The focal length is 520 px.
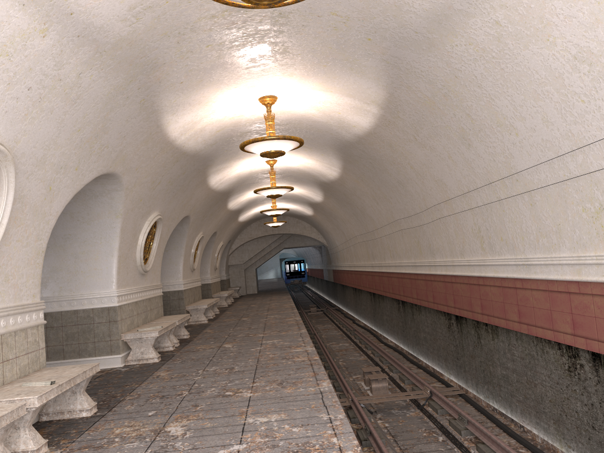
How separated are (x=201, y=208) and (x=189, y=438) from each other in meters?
10.1

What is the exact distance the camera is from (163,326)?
9240 mm

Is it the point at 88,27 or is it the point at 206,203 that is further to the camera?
the point at 206,203

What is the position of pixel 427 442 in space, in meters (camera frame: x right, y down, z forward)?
(1.68, 2.89, 7.02)

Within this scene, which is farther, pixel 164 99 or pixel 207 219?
pixel 207 219

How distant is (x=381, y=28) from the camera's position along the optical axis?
18.0 feet

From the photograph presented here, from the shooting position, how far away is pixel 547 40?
4.20 m

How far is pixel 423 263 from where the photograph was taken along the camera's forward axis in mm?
10482

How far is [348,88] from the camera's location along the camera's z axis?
742cm

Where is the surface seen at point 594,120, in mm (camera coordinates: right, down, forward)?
(2407, -872, 4309)

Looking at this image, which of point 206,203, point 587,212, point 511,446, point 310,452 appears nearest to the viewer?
point 310,452

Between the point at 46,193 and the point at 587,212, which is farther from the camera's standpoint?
the point at 46,193

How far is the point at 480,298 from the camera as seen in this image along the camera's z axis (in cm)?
774

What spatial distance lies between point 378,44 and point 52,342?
6728 mm

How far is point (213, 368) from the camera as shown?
7.55 meters

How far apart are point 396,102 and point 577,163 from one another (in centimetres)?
290

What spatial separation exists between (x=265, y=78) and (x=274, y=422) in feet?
15.3

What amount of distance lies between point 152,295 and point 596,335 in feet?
27.4

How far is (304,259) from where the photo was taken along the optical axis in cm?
5028

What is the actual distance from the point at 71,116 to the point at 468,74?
4.08 meters

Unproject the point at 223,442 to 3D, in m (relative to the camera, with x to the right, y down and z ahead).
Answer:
(-0.64, 1.75, 4.24)

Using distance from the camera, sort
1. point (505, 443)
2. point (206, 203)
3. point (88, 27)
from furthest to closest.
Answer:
point (206, 203), point (505, 443), point (88, 27)

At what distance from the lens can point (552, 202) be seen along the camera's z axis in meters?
5.39
